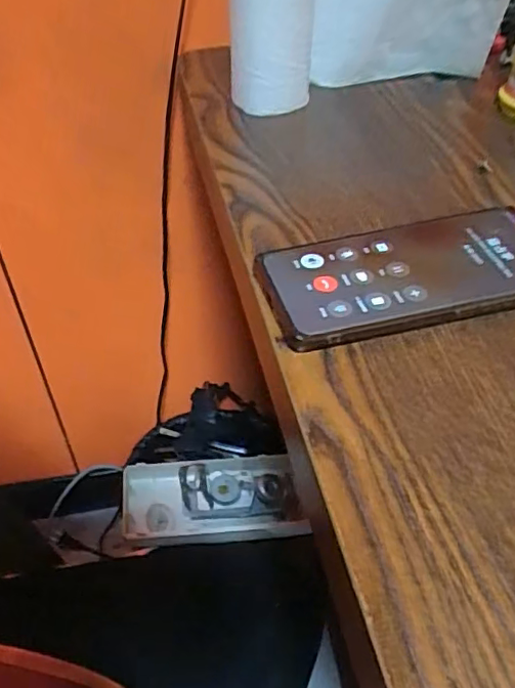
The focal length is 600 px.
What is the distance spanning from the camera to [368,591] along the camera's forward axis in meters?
0.221

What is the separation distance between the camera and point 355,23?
420 millimetres

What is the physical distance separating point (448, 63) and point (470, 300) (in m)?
0.241

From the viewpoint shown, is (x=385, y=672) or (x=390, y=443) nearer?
(x=385, y=672)

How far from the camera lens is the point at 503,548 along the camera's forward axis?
234 millimetres

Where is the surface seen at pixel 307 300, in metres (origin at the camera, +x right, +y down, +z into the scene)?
(0.025, -0.021, 0.316)

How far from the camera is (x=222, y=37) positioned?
0.523 m

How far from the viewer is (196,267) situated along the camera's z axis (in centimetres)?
80.2

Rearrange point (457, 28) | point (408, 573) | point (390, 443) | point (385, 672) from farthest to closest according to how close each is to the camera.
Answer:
1. point (457, 28)
2. point (390, 443)
3. point (408, 573)
4. point (385, 672)

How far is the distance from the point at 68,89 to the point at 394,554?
1.597ft

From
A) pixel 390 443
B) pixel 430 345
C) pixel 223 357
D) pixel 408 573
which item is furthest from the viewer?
pixel 223 357

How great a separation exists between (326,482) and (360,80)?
1.102 ft

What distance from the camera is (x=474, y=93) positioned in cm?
46.5

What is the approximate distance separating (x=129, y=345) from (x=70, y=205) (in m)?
0.269

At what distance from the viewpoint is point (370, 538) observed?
0.237m

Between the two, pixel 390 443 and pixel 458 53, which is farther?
pixel 458 53

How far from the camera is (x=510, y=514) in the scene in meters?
0.244

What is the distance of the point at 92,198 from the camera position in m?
0.690

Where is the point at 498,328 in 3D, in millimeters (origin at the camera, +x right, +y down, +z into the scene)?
(118, -7, 312)

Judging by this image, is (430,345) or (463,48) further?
(463,48)

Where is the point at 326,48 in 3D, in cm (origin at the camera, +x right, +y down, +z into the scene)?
(4.5, -19.8, 43.3)

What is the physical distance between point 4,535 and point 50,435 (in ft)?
1.546

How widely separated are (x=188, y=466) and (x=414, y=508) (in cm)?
55.3
